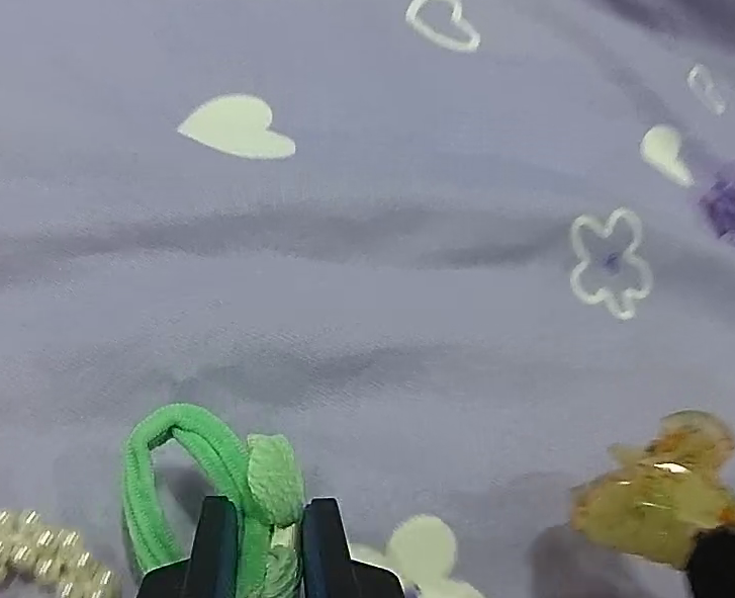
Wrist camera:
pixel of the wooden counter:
Wooden counter not visible
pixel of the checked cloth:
Not found
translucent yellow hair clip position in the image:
(660, 504)
